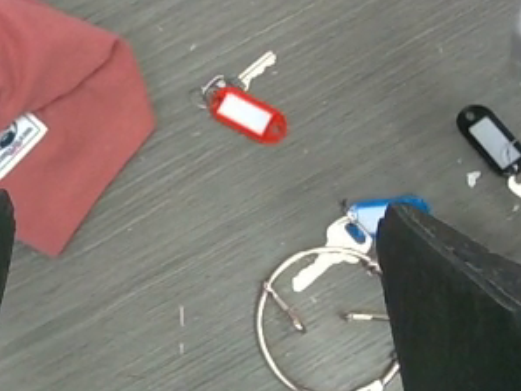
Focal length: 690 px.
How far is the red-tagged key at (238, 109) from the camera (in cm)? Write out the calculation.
Physical span ≈ 4.9 cm
Endpoints: (212, 96), (285, 134)
Span in the image = sqrt((285 - 212)^2 + (134 - 96)^2) = 82 px
Depth = focal length * physical span / span in the image = 690 * 4.9 / 82 = 41.2 cm
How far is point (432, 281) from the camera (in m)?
0.12
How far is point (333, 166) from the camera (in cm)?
40.1
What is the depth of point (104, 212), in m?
0.40
